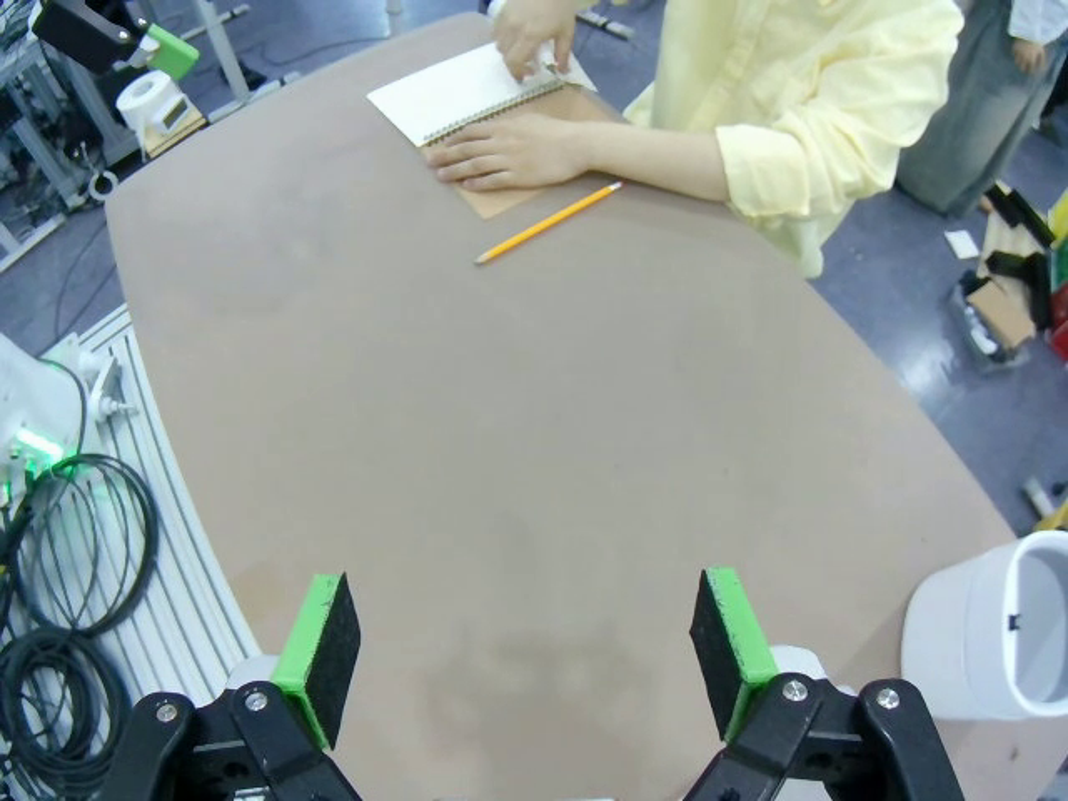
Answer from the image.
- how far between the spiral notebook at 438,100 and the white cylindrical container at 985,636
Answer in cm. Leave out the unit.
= 76.4
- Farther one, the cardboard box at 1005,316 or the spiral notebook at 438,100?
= cardboard box
